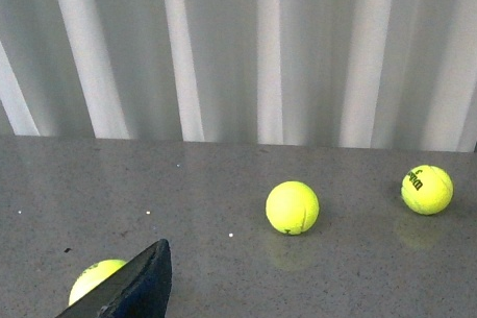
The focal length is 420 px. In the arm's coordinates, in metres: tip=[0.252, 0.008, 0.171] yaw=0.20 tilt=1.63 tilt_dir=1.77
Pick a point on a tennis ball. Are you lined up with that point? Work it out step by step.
Tennis ball: pixel (292, 205)
Where the gripper would land if lowered vertically: below the picture
Error right in the picture ~ -0.011 m
Error up in the picture ~ 0.353 m
Picture right, in the arm's axes = (cos(yaw), sin(yaw)) = (cos(0.20), sin(0.20)) = (0.980, 0.199)
Picture up, in the arm's axes = (-sin(yaw), cos(yaw)) = (-0.199, 0.980)
Move = error right * picture right + error up * picture up = -0.011 * (0.980, 0.199) + 0.353 * (-0.199, 0.980) = (-0.081, 0.344) m
New position = tip + move = (0.252, 0.008) + (-0.081, 0.344) = (0.171, 0.352) m
Length of the move = sqrt((-0.081)**2 + 0.344**2) = 0.353 m
Lined up (within 0.02 m)? 0.353 >= 0.02, so no
